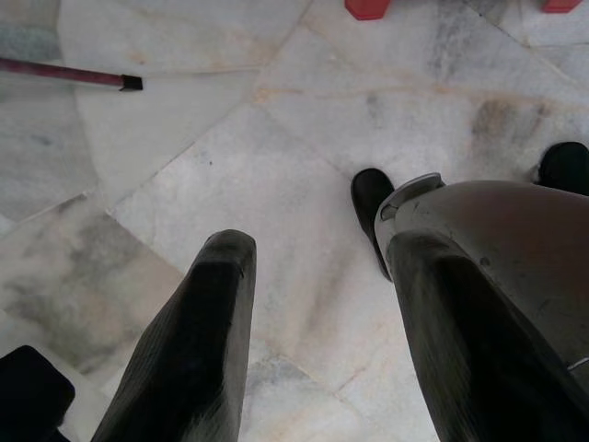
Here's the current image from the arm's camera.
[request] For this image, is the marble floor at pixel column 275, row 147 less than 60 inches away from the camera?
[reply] Yes.
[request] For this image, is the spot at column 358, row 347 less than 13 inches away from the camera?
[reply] No.
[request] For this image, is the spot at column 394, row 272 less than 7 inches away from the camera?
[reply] Yes.
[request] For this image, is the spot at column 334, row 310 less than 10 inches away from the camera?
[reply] No.
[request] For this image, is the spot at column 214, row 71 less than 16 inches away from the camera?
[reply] No.
